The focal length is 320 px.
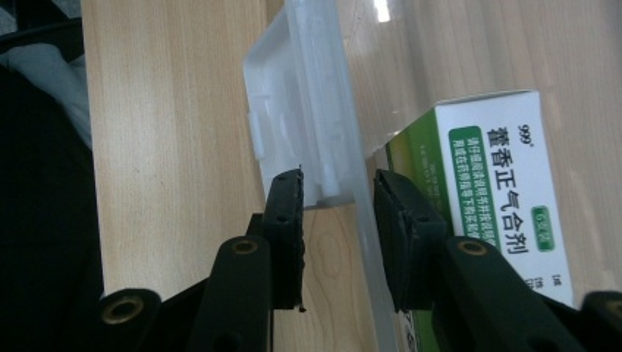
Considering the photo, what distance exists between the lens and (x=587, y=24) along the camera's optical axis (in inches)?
7.12

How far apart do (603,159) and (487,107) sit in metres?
0.146

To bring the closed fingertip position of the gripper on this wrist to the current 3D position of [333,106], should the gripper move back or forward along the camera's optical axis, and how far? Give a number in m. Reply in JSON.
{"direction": "back", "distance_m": 0.025}

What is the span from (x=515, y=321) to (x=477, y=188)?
0.142 feet

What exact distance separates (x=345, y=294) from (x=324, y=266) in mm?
19

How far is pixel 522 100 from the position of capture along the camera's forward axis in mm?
85

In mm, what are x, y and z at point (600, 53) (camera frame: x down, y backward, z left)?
(-70, -179, -165)

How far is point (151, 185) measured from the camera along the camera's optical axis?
18.6 centimetres

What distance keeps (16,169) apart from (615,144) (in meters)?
0.388

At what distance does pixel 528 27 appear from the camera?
182 millimetres

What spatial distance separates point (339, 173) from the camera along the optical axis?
0.075 metres

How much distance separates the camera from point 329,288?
178mm

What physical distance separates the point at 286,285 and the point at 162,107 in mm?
154

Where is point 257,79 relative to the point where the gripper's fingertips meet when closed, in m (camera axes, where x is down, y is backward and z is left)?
(-0.049, -0.020, 0.031)

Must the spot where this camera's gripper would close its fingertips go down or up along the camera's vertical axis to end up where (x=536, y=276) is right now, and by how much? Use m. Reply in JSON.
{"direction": "down", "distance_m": 0.018}

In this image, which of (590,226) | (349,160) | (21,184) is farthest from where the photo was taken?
(21,184)

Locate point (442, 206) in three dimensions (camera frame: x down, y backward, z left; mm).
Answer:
(8, -83, -35)

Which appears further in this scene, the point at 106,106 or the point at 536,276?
the point at 106,106

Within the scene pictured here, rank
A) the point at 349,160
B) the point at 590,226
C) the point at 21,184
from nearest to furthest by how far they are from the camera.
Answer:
the point at 349,160
the point at 590,226
the point at 21,184

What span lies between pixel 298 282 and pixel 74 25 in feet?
1.439

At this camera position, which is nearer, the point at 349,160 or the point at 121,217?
the point at 349,160

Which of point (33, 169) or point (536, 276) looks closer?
point (536, 276)

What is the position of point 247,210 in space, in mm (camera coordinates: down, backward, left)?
(19, -183, 36)

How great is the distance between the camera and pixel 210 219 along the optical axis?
0.183m

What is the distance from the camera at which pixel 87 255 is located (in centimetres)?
24.4

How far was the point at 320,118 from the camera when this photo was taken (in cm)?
8.7

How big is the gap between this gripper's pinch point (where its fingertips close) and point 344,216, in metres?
0.071
